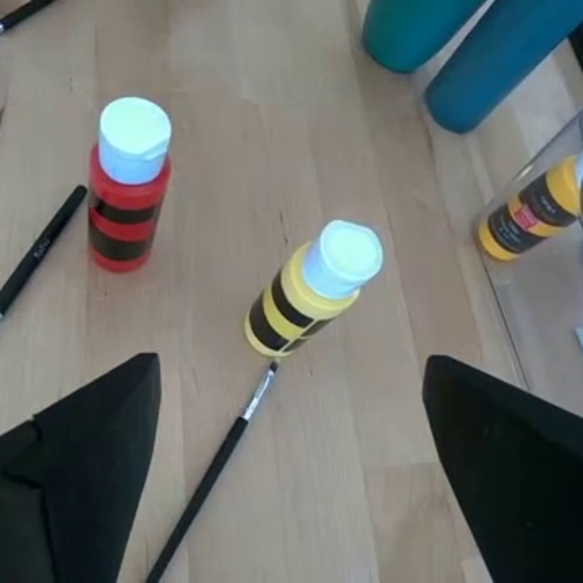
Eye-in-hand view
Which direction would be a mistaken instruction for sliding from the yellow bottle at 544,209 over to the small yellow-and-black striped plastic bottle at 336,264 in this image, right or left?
right
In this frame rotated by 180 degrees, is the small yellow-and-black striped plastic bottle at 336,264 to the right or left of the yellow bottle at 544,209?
right
